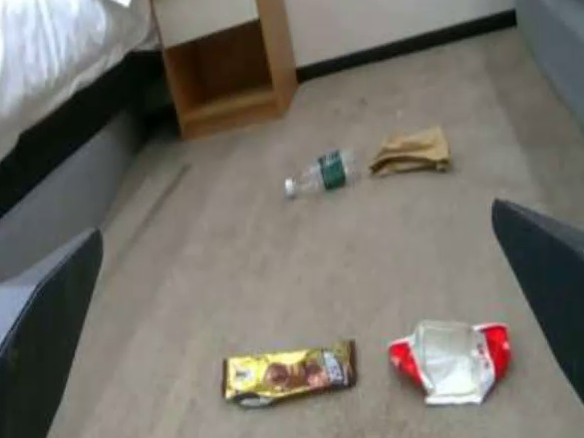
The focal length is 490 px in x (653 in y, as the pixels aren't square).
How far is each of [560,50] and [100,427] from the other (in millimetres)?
1112

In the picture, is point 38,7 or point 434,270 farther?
point 38,7

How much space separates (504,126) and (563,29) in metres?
0.219

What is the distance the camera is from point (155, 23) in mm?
1665

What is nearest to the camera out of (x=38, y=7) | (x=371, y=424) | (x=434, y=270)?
(x=371, y=424)

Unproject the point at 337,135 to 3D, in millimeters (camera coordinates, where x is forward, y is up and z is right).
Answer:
(1469, 189, 132)

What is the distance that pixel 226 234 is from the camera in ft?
3.859

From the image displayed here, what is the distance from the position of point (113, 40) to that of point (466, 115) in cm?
104.3

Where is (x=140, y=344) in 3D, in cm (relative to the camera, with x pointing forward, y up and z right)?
(93.5, -18.0, -29.3)

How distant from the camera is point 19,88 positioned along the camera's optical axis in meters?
1.068

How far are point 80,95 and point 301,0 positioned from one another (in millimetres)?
915

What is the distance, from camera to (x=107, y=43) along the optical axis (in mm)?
1425

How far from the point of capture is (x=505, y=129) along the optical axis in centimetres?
120.9

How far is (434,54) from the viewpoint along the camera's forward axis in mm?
1786

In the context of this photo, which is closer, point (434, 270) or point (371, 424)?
point (371, 424)

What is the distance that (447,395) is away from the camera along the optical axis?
66.5 centimetres

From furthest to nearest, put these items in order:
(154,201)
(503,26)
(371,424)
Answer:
(503,26) > (154,201) > (371,424)

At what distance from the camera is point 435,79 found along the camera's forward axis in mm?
1591

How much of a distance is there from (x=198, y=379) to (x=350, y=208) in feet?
1.532

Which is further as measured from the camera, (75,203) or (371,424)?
(75,203)

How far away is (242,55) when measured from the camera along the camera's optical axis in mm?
1932

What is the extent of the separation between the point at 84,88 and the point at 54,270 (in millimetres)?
1381

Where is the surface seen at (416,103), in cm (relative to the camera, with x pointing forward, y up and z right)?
(148.8, 26.3, 36.9)
